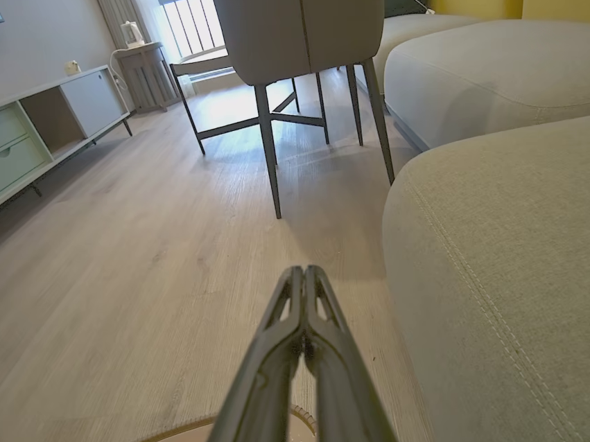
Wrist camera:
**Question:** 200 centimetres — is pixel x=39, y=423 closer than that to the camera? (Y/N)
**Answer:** Y

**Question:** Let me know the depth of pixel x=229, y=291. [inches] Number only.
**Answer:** 33.9

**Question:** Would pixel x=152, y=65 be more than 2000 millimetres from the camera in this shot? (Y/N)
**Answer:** Y

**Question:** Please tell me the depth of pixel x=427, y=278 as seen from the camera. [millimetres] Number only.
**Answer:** 367

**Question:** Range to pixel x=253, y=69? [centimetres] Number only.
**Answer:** 90.1

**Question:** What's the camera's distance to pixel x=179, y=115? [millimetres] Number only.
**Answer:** 2807

